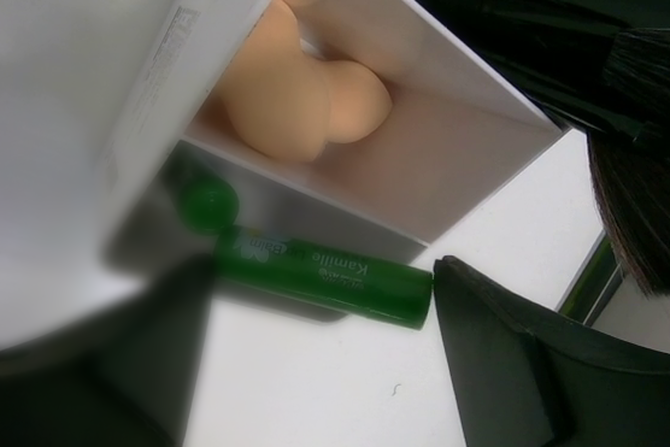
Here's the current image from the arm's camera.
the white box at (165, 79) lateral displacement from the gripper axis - Left by 4 centimeters
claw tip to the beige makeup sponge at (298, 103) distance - 5 centimeters
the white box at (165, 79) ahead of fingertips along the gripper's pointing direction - 3 centimeters
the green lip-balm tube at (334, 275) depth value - 13 centimeters
